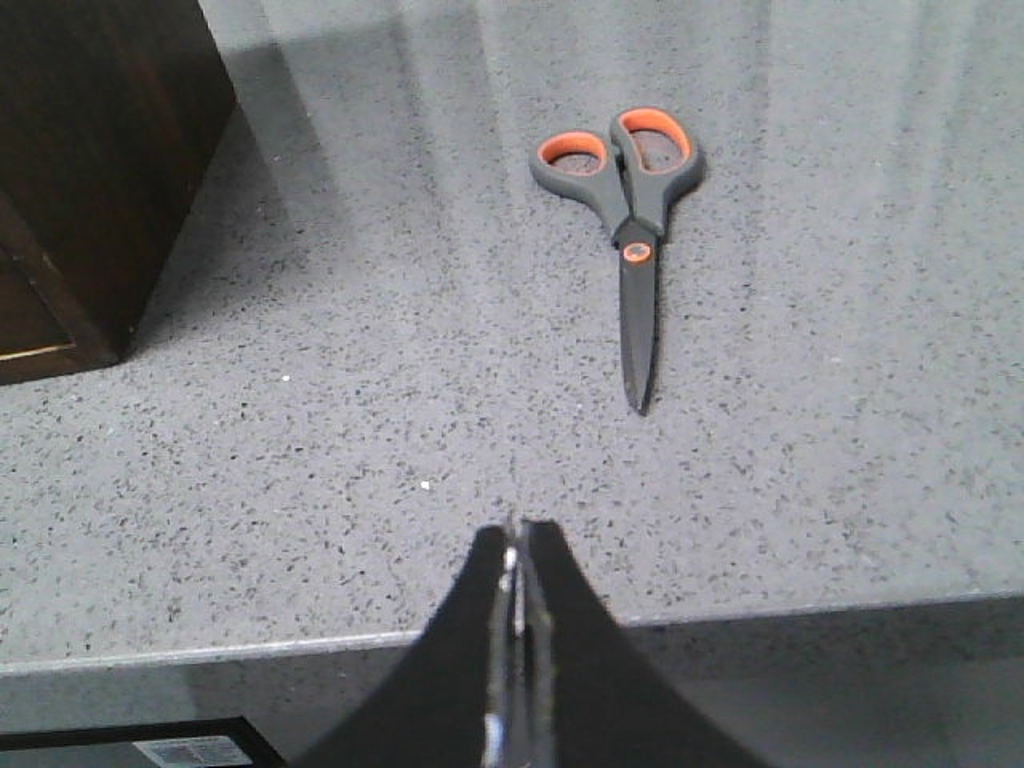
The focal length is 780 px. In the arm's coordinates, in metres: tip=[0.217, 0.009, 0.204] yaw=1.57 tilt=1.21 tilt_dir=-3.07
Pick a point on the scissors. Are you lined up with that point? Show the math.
Scissors: pixel (629, 210)
Spot straight below the gripper: below the picture
Gap right in the picture ≈ 0.037 m
Gap up in the picture ≈ 0.234 m
Picture right, in the arm's axes = (cos(yaw), sin(yaw)) = (cos(1.57), sin(1.57)) = (0.001, 1.000)
Picture up, in the arm's axes = (-sin(yaw), cos(yaw)) = (-1.000, 0.001)
Move = gap right * picture right + gap up * picture up = 0.037 * (0.001, 1.000) + 0.234 * (-1.000, 0.001) = (-0.234, 0.037) m
Goal = tip + move = (0.217, 0.009) + (-0.234, 0.037) = (-0.017, 0.046) m
Length of the move = sqrt((-0.234)^2 + 0.037^2) = 0.237 m
Lined up (within 0.02 m)? 0.237 >= 0.02, so no
